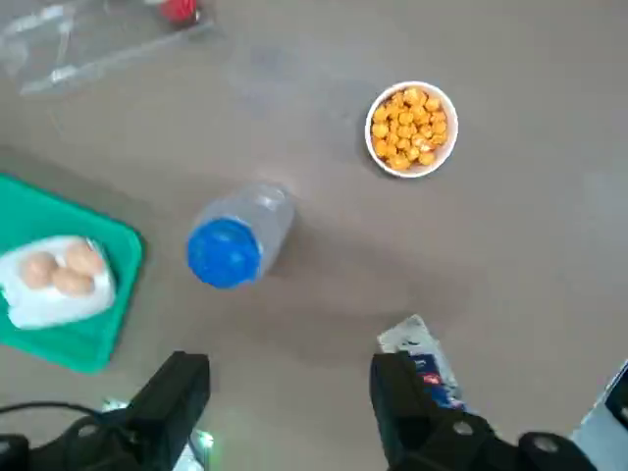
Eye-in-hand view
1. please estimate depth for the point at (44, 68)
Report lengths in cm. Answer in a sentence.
The distance between the lens and the point at (44, 68) is 53.2 centimeters.
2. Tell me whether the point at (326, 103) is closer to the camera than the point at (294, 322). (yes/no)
yes
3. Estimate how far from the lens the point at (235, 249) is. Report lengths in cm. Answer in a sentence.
The depth of the point at (235, 249) is 33.0 centimeters.
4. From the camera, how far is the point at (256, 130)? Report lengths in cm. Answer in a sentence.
Relative to the camera, the point at (256, 130) sits at a depth of 54.5 centimeters.
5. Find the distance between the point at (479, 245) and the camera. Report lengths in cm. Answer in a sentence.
The photo places the point at (479, 245) at a depth of 57.7 centimeters.
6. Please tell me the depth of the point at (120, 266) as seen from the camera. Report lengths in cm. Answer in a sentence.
The photo places the point at (120, 266) at a depth of 59.3 centimeters.
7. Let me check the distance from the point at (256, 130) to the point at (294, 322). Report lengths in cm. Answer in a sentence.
The real-world distance between the point at (256, 130) and the point at (294, 322) is approximately 30.3 centimeters.
